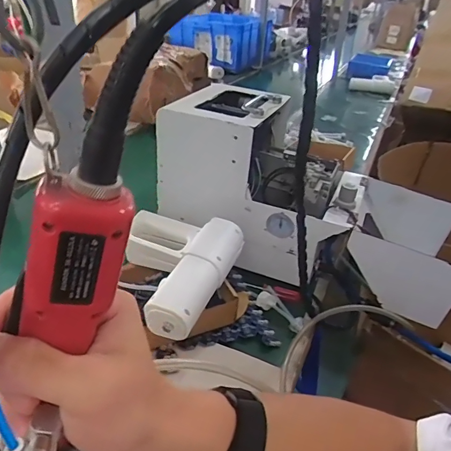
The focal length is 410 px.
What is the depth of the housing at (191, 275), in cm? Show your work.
Edges: (175, 219), (175, 340)
Physical span ≈ 17.5 cm
Apparent span = 340 - 219 = 121 px
Depth = focal length × physical span / apparent span = 410 × 17.5 / 121 = 59.3 cm
